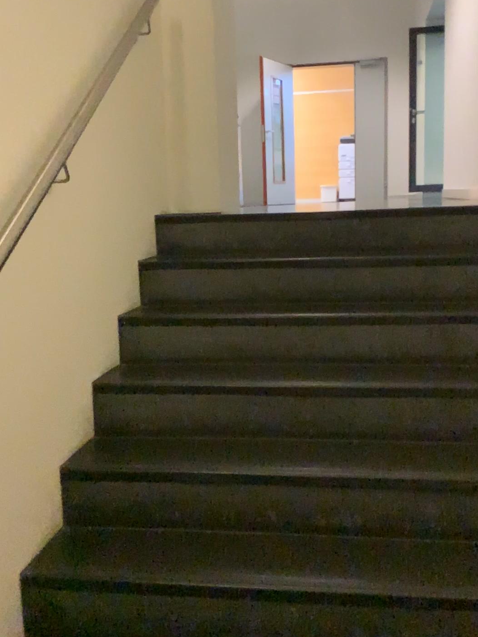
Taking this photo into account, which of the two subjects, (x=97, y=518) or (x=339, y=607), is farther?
(x=97, y=518)

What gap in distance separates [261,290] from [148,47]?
1.07 metres

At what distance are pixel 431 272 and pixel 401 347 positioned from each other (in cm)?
38

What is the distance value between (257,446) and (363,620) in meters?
0.60

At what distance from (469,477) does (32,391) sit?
44.5 inches

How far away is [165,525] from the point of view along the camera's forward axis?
1974 millimetres

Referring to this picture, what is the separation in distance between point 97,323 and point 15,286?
0.59 m

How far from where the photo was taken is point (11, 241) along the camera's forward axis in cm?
164

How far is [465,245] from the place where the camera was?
265 centimetres

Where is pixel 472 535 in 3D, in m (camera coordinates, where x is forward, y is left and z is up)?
(1.83, -0.58, -0.54)

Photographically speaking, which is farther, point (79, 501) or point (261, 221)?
point (261, 221)

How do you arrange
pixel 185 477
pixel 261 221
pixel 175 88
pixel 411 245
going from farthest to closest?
pixel 175 88 → pixel 261 221 → pixel 411 245 → pixel 185 477

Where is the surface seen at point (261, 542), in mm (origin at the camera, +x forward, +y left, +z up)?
(1899, -57, -579)

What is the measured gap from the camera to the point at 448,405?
213cm

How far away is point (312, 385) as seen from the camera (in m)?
2.26

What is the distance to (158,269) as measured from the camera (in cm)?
278

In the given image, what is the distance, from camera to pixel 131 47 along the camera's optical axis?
2.55 metres

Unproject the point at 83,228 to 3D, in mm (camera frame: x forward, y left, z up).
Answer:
(2184, 469, 272)

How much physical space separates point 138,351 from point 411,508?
1.04 meters

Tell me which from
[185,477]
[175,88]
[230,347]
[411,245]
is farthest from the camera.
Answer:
[175,88]

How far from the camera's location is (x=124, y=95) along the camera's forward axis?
2512 millimetres

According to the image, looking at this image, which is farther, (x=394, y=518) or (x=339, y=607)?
(x=394, y=518)

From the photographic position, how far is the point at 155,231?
2900 mm
